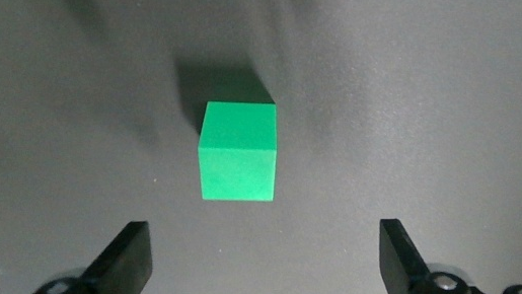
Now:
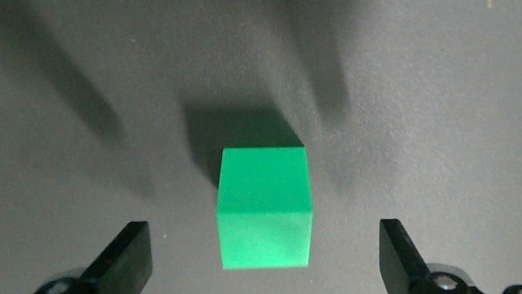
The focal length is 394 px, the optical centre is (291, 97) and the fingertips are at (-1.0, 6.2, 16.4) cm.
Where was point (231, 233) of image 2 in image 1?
[210, 166]
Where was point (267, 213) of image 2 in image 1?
[239, 150]
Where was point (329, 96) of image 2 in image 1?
[296, 61]
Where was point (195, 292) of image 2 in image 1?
[178, 235]
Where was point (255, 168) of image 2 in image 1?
[233, 118]
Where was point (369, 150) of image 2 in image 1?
[329, 110]
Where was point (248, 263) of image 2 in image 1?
[223, 195]
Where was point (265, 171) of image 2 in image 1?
[240, 120]
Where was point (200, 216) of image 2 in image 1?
[185, 162]
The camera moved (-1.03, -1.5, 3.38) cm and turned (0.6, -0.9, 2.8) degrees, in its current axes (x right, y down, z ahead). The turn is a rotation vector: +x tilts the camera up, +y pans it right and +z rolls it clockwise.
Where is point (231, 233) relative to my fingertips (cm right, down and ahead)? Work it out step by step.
Match in image 1: (210, 166)
Lens distortion: small
With the camera's turn undone = (210, 166) rotated by (-0.6, 0.9, -2.8) degrees = (220, 174)
Shift in y = 174 − 233 = -59 px
Pixels from centre = 174 − 97 = 77 px
Depth = (focal length × move down − pixels from centre × move ahead) ÷ shift = (394 × (-1.5) − 77 × 3.38) ÷ (-59) = (-591 − 260.26) ÷ (-59) = -851.26 ÷ (-59) = 14.4 cm
Right of the camera = (x − centre x) × depth ÷ focal length = (231 − 291) × 14.4 ÷ 394 = -2.2 cm
Down from the camera = (y − centre y) × depth ÷ focal length = (233 − 97) × 14.4 ÷ 394 = 5.0 cm
Offset = (right, down, depth) − fingertips = (-2.2, 5.0, 14.4) − (-1.0, 6.2, 16.4) = (-1.2, -1.2, -2.0) cm
Would the fingertips close on that exact spot? maybe
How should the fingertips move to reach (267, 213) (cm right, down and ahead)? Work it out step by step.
Match in image 1: (239, 150)
Lens distortion: small
With the camera's turn undone = (239, 150) rotated by (-0.6, 0.9, -2.8) degrees = (248, 156)
Shift in y = 156 − 213 = -57 px
Pixels from centre = 156 − 97 = 59 px
Depth = (focal length × move down − pixels from centre × move ahead) ÷ shift = (394 × (-1.5) − 59 × 3.38) ÷ (-57) = (-591 − 199.42) ÷ (-57) = -790.42 ÷ (-57) = 13.9 cm
Right of the camera = (x − centre x) × depth ÷ focal length = (267 − 291) × 13.9 ÷ 394 = -0.8 cm
Down from the camera = (y − centre y) × depth ÷ focal length = (213 − 97) × 13.9 ÷ 394 = 4.1 cm
Offset = (right, down, depth) − fingertips = (-0.8, 4.1, 13.9) − (-1.0, 6.2, 16.4) = (0.2, -2.1, -2.5) cm
Would the fingertips close on that exact spot? no
